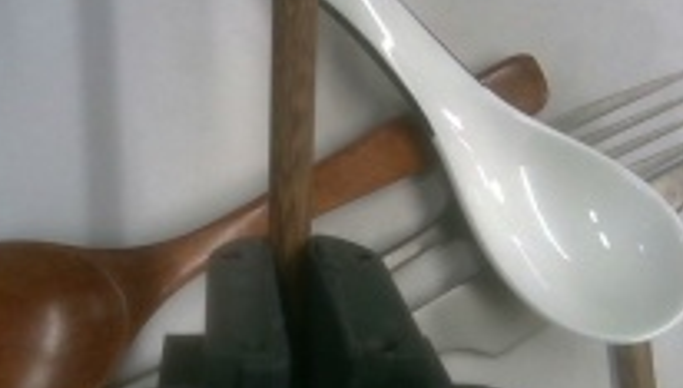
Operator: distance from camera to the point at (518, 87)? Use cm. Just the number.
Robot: 18.8
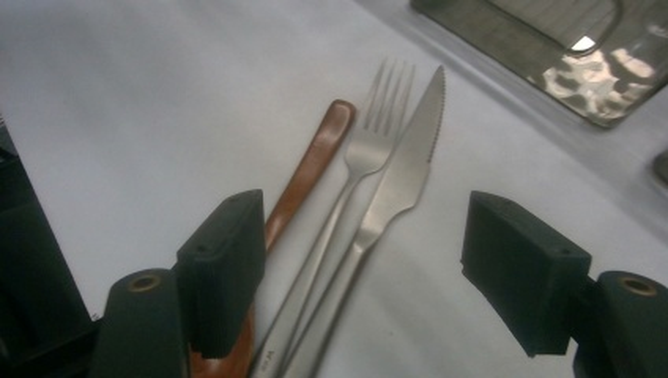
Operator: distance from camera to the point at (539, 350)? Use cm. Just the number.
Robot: 7.2
